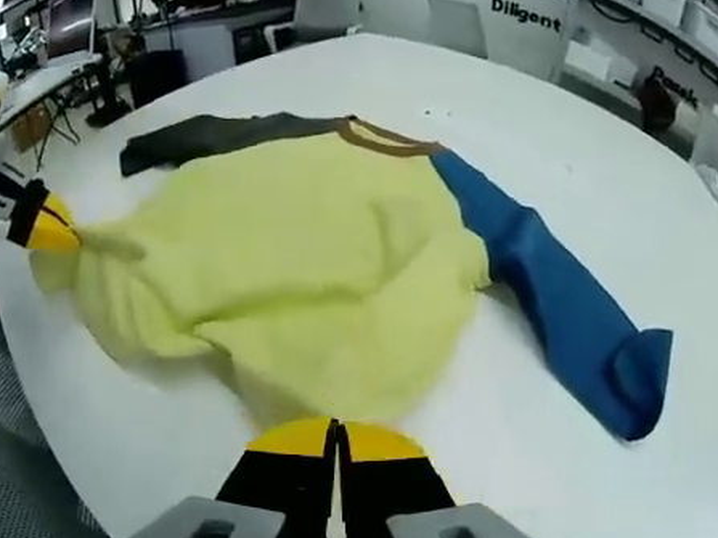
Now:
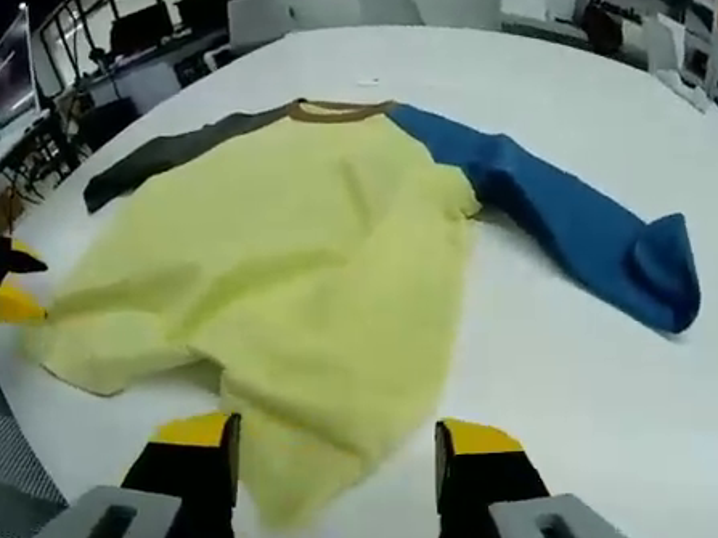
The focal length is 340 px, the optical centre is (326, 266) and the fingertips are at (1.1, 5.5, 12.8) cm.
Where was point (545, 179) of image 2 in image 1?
[557, 265]
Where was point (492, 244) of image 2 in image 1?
[492, 321]
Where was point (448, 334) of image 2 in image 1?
[433, 397]
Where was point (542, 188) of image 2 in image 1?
[551, 274]
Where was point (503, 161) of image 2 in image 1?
[524, 238]
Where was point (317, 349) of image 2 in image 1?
[316, 379]
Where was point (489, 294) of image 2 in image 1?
[475, 367]
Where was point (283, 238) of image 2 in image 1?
[308, 264]
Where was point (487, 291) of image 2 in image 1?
[475, 364]
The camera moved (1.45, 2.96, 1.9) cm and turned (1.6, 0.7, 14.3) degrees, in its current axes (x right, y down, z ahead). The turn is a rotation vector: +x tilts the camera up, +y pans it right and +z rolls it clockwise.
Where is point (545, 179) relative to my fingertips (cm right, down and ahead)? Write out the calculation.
Same point in image 1: (557, 265)
Lens distortion: too large to triangulate
Estimated depth ≈ 23.3 cm
Right of the camera ≈ 18.1 cm
Down from the camera ≈ -7.2 cm
From the fingertips = (right, down, depth) - fingertips = (18.1, -7.2, 23.3) - (1.1, 5.5, 12.8) = (17.0, -12.7, 10.5) cm
Would closing now pinch that exact spot? no
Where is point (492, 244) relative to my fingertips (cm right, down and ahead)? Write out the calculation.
Same point in image 1: (492, 321)
Lens distortion: too large to triangulate
Estimated depth ≈ 20.7 cm
Right of the camera ≈ 11.0 cm
Down from the camera ≈ -1.4 cm
From the fingertips = (right, down, depth) - fingertips = (11.0, -1.4, 20.7) - (1.1, 5.5, 12.8) = (9.9, -6.9, 7.9) cm
Would closing now pinch that exact spot? no
